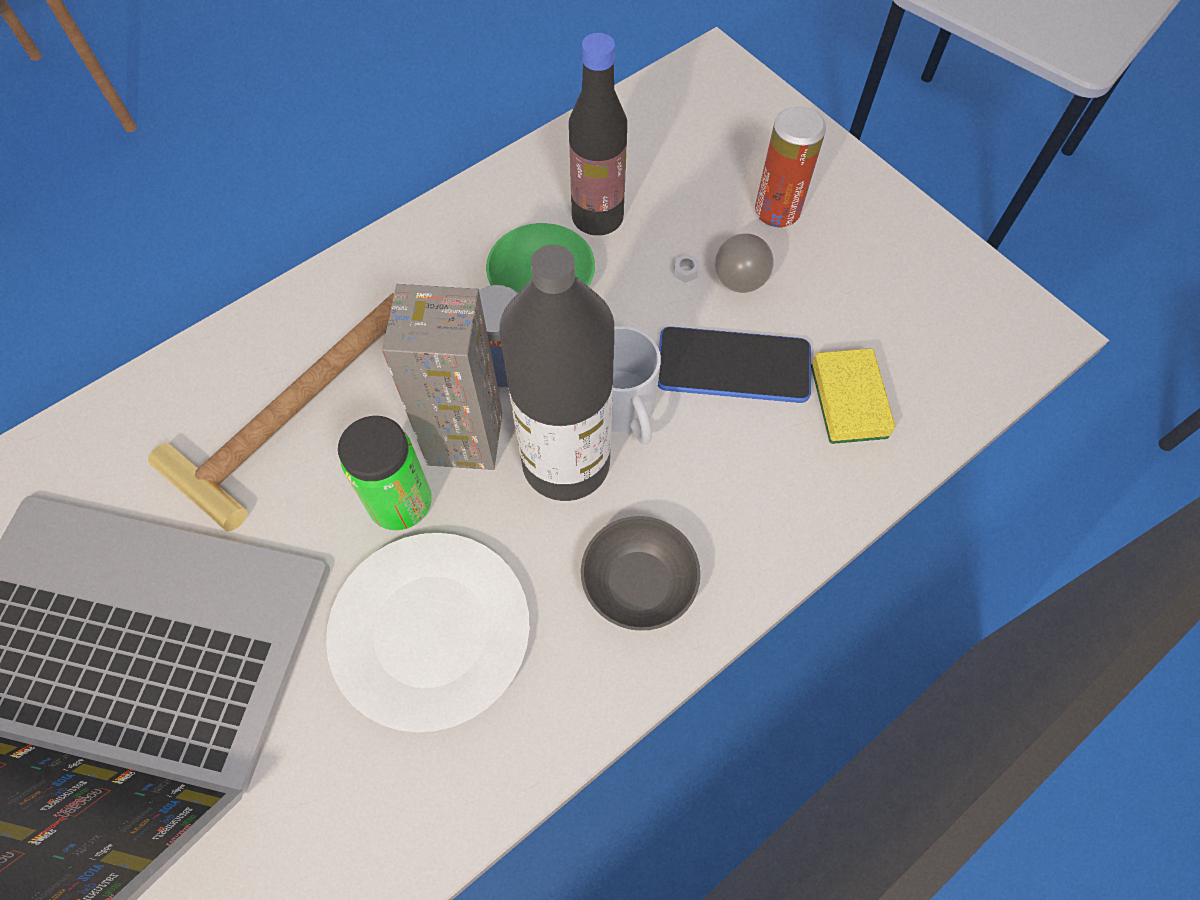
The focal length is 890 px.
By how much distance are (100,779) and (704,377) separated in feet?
2.115

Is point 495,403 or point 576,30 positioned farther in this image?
point 576,30

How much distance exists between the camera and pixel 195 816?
689 millimetres

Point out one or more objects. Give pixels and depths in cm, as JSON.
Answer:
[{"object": "nut", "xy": [688, 263], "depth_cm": 98.8}, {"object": "can", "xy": [789, 166], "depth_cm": 92.9}]

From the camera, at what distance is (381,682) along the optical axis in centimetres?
77.9

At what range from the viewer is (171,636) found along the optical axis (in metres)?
0.792

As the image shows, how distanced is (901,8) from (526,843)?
5.399 ft

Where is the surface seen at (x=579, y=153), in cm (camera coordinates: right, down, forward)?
(-2.1, -30.3, 90.9)

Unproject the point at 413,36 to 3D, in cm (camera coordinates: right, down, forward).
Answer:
(-47.5, -105.4, 226.8)

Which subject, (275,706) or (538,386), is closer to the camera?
(538,386)

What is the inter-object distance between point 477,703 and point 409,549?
0.518 feet

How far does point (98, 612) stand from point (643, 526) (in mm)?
498

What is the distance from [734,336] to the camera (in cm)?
94.2

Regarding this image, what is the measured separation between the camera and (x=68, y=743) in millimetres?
752

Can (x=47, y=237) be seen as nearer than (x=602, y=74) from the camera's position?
No

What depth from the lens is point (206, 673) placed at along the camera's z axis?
0.778 meters

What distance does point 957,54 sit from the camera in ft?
7.379

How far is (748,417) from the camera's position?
90.8cm
